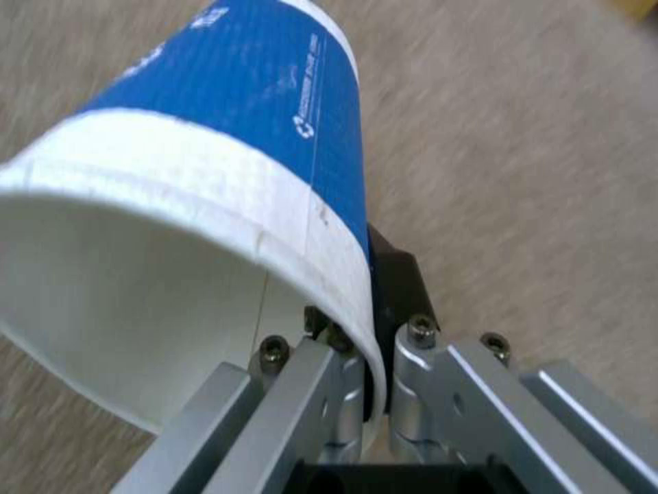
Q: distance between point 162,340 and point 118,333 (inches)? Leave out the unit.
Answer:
0.7
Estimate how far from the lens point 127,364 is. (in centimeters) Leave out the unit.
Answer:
13.7
